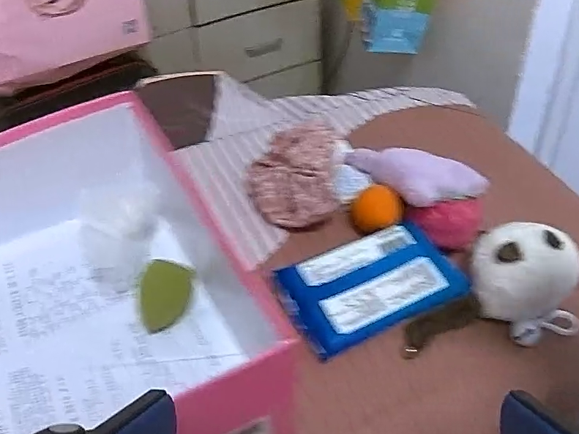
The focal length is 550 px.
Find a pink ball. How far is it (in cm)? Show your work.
Pixel: (448, 222)
Edge pixels: (443, 202), (449, 253)
Span in pixels = √((449 − 443)² + (253 − 202)²) = 51 px
True span ≈ 4.1 cm
Distance from the camera = focal length × true span / span in pixels = 550 × 4.1 / 51 = 44.2 cm
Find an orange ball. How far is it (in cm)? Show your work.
Pixel: (376, 208)
Edge pixels: (349, 216), (401, 198)
Span in pixels = √((401 − 349)² + (216 − 198)²) = 55 px
True span ≈ 4.5 cm
Distance from the camera = focal length × true span / span in pixels = 550 × 4.5 / 55 = 45.0 cm
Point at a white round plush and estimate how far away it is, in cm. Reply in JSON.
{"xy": [528, 272], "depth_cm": 36.4}
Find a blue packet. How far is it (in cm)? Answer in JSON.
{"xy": [375, 294], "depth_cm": 39.4}
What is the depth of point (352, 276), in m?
0.403
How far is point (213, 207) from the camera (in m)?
0.478
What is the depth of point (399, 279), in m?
0.402
